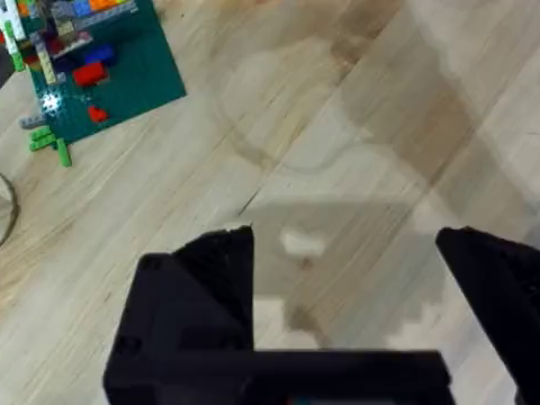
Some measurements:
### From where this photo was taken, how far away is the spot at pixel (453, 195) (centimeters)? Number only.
40.6

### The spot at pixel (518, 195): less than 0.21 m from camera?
no

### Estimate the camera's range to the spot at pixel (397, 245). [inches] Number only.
15.9

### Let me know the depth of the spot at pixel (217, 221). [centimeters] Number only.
42.0

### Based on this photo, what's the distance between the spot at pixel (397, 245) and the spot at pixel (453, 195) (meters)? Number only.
0.074

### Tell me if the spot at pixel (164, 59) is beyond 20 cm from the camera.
yes

